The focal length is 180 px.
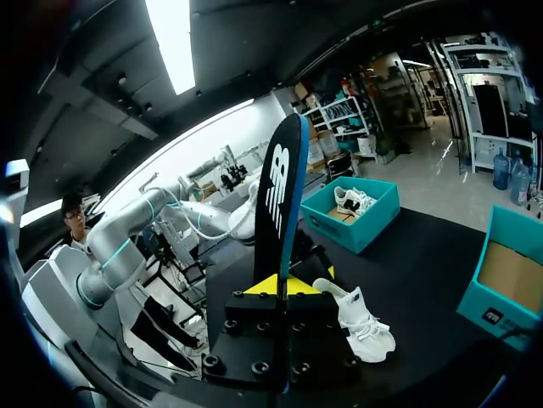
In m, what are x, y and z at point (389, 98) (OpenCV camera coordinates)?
(3.157, -3.310, 3.863)

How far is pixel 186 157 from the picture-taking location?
401.8 cm

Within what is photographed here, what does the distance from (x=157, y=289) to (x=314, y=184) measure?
3.677 meters

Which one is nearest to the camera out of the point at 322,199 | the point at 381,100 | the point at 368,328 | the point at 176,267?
the point at 368,328

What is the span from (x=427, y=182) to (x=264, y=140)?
3.967 meters

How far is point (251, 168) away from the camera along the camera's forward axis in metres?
4.211

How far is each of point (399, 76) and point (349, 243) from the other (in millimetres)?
5564

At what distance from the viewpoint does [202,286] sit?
1.771 m

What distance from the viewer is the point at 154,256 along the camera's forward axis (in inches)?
70.77

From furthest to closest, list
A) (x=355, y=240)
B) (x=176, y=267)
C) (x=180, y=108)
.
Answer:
(x=180, y=108) → (x=176, y=267) → (x=355, y=240)

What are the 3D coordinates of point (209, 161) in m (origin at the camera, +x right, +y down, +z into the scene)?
(-0.711, -0.453, 1.566)

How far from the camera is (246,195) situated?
2.132 metres

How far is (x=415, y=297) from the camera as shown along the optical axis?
34.6 centimetres

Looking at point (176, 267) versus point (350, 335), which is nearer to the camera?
point (350, 335)

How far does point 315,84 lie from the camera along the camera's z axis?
306.7 centimetres

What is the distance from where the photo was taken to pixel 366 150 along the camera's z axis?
10.433 ft

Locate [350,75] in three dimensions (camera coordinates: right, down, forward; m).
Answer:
(1.199, -2.375, 2.338)

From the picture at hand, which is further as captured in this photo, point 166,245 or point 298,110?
point 298,110

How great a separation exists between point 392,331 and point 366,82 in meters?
3.526

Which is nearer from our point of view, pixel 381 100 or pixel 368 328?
pixel 368 328

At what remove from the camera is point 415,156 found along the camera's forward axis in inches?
100.59

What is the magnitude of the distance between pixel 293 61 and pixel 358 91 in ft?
6.557

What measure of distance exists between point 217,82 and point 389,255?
4976 mm
